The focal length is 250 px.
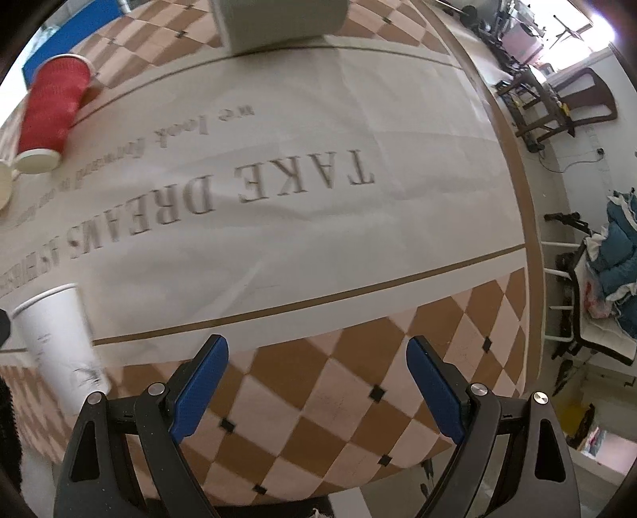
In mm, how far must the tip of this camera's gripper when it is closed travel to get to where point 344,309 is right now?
42

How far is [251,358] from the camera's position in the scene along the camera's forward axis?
15.8 cm

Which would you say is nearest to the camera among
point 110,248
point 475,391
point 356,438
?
point 475,391

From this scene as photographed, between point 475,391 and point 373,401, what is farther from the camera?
point 373,401

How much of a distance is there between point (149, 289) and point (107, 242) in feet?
0.19

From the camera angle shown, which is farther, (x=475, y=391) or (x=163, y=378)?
(x=163, y=378)

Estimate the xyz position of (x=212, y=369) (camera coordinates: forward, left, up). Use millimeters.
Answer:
(92, 45, -42)

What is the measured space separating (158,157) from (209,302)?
0.12m

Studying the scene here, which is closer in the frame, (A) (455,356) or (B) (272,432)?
(B) (272,432)

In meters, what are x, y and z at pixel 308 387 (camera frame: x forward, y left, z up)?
(0.164, 0.006, -0.084)

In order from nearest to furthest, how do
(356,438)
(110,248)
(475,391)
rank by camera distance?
(475,391) < (110,248) < (356,438)

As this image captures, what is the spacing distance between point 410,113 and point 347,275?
15.4 centimetres

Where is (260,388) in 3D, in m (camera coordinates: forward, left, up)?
(0.159, 0.040, -0.084)

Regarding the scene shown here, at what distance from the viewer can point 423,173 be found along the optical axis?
174mm

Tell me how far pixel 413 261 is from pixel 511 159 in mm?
193

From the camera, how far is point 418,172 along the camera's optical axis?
17.3cm

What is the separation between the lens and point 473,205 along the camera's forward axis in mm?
182

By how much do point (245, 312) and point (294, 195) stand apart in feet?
0.28

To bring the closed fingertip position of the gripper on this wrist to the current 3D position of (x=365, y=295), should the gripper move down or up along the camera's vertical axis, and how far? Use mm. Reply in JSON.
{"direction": "up", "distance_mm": 19}

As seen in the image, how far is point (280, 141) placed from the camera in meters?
0.16

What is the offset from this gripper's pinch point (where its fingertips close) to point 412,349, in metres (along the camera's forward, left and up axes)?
(-0.022, -0.045, -0.001)

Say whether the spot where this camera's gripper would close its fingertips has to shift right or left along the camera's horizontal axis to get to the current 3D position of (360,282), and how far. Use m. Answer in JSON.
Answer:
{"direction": "right", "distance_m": 0.029}

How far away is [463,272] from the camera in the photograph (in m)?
0.18

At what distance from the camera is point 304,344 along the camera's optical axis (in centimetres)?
16.3

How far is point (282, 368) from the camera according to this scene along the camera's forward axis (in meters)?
0.16

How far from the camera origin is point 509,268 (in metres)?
0.19
